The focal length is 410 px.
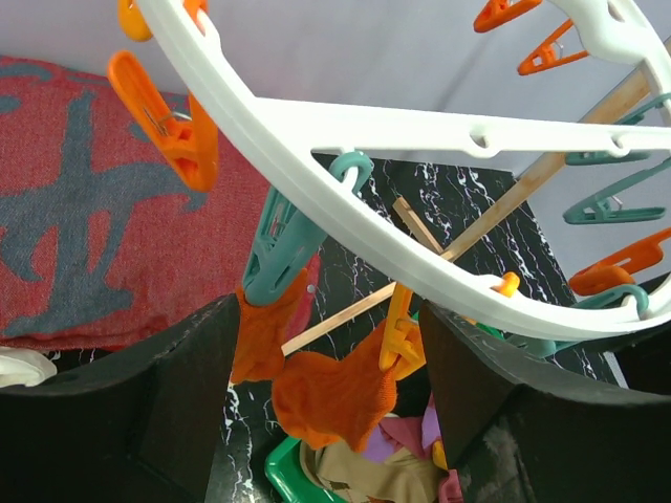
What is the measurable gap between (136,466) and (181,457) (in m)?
0.02

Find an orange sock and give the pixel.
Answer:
[336,398]

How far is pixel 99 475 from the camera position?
64 millimetres

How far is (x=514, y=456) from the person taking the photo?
0.07 metres

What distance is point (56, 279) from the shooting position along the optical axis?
0.36 meters

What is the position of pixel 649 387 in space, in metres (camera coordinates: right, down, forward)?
(0.177, 0.075, 0.228)

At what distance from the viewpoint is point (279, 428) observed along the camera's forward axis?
1.622 feet

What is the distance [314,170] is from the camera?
0.339 ft

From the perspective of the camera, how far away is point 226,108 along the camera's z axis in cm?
10.2

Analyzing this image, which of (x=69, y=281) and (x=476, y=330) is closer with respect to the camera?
(x=476, y=330)

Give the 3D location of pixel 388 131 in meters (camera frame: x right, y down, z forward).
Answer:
(0.017, -0.040, 0.132)

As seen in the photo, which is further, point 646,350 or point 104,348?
point 104,348

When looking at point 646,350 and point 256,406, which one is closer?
point 646,350

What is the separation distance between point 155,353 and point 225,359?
0.04 meters

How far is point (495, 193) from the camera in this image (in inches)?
34.49

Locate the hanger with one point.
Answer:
(419, 126)

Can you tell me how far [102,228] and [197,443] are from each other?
1.114 feet

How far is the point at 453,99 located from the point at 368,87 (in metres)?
0.16

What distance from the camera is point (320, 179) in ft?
0.34
